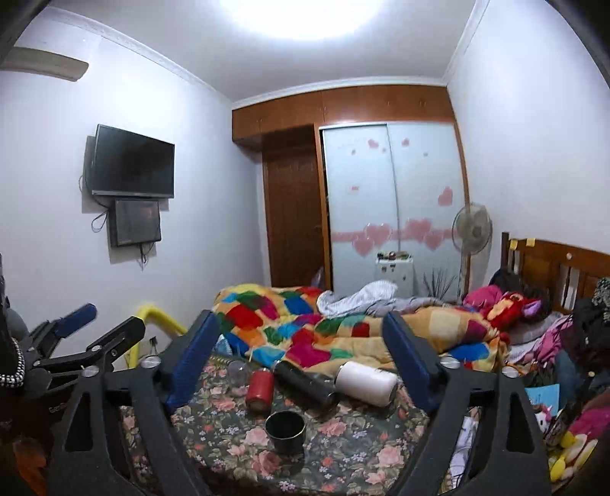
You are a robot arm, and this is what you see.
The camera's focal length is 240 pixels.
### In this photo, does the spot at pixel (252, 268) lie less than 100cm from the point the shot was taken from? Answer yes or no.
no

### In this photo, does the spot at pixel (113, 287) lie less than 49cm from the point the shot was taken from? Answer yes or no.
no

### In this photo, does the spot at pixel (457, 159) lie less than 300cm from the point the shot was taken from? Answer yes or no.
yes

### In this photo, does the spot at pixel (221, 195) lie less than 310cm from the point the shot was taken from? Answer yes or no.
yes

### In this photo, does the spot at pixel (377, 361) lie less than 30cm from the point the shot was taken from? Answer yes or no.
no

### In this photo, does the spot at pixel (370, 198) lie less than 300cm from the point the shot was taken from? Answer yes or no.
yes

